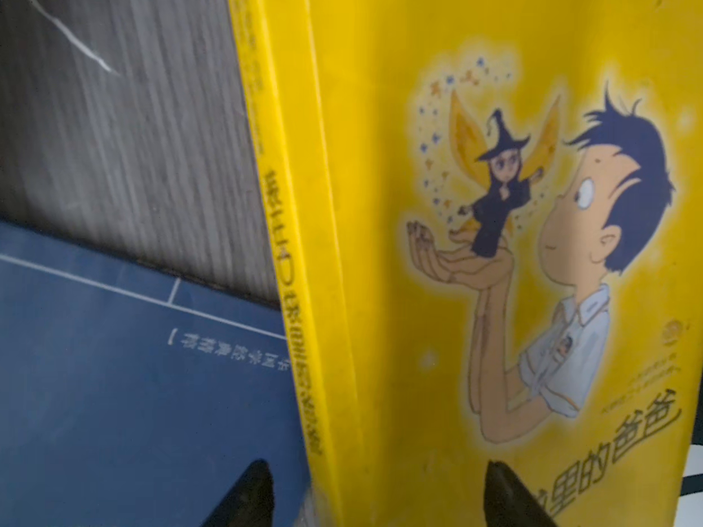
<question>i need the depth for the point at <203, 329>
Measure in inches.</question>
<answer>4.9</answer>
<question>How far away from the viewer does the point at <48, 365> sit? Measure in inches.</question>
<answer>4.3</answer>
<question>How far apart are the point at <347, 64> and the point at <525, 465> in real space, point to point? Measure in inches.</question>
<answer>4.8</answer>
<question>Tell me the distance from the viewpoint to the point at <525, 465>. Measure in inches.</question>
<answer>4.7</answer>
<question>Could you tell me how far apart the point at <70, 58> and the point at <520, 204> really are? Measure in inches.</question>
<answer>4.9</answer>
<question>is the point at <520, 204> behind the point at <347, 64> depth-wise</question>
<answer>yes</answer>
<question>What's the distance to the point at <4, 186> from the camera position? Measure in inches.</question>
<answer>4.2</answer>
